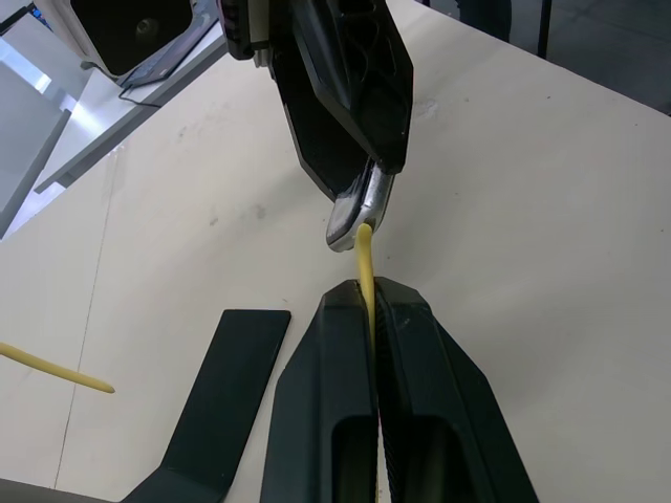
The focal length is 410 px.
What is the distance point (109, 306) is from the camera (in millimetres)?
381

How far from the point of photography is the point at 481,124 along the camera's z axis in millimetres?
251

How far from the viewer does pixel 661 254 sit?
0.513ft

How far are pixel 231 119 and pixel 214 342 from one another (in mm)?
297

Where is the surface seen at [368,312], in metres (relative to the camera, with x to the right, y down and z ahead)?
(0.007, 0.011, 0.075)

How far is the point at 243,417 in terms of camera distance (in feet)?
0.722

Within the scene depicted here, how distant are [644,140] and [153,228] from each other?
1.330 ft

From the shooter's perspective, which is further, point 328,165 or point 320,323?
point 328,165

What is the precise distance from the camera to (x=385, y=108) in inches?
4.17

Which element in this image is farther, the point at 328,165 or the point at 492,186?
the point at 492,186

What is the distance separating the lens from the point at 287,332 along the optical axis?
0.794ft

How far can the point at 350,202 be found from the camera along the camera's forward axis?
0.390 feet

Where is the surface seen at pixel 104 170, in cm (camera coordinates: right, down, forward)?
(-35.8, -13.2, 64.8)

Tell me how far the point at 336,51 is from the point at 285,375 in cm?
8.0

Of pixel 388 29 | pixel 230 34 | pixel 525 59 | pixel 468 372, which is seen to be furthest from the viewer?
pixel 525 59

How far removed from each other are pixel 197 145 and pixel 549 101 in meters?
0.380

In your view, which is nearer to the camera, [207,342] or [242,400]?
[242,400]

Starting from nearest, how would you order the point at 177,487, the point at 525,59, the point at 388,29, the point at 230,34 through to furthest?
the point at 388,29
the point at 230,34
the point at 177,487
the point at 525,59

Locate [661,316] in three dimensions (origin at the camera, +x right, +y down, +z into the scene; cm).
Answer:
(11.9, 2.3, 14.5)

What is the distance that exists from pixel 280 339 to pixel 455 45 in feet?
0.838

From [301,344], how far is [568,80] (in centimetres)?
24.4

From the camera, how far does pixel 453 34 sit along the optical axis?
32.4 cm

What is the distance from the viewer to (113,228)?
1.592ft
